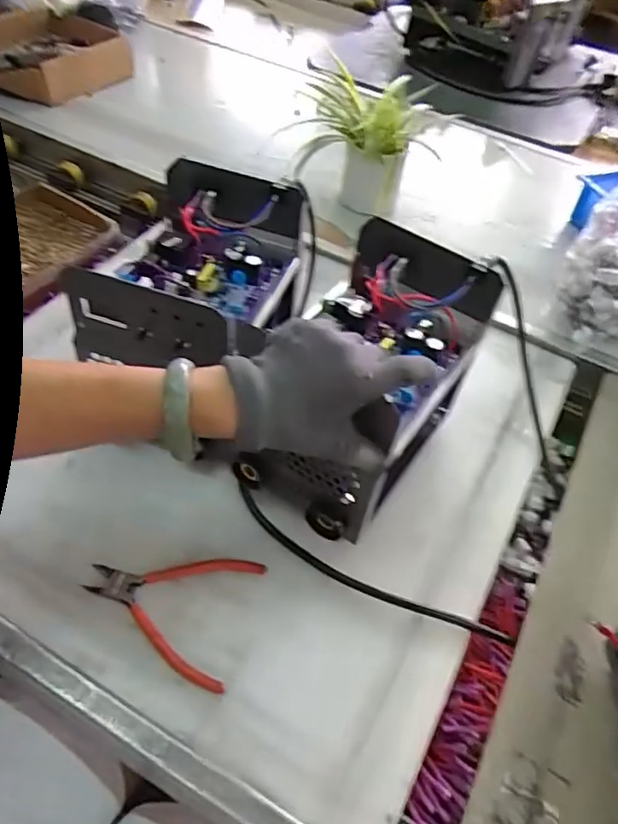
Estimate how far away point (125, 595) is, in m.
0.525
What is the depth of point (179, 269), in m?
0.565
